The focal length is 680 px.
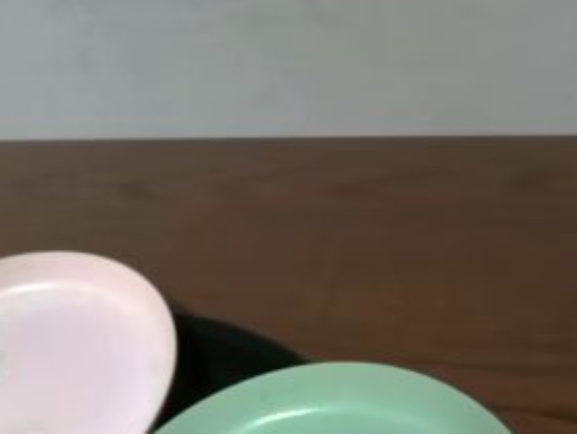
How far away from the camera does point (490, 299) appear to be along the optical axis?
0.394 meters

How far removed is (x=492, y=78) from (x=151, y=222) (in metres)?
0.296

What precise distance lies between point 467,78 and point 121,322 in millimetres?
345

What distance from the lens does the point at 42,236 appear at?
53.1 cm

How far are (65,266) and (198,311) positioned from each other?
0.279 feet

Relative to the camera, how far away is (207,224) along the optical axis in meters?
0.512

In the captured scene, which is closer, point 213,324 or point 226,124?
point 213,324

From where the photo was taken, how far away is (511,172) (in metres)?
0.516

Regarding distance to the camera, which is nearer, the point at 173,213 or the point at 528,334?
the point at 528,334

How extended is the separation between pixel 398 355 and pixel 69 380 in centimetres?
17.3

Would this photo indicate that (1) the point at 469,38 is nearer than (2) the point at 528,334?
No

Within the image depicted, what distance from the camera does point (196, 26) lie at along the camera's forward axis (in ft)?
1.935

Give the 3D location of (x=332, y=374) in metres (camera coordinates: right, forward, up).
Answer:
(0.020, 0.310, -0.072)

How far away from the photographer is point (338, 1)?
0.548m

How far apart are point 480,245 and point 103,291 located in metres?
0.238

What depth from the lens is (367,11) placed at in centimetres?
54.5

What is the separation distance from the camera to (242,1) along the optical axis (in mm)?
569

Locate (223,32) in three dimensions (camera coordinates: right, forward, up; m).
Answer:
(-0.056, 0.586, 0.159)

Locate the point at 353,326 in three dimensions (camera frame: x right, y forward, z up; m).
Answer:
(0.037, 0.390, -0.063)

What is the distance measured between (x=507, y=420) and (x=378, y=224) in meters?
0.190

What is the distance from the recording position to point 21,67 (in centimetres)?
65.8
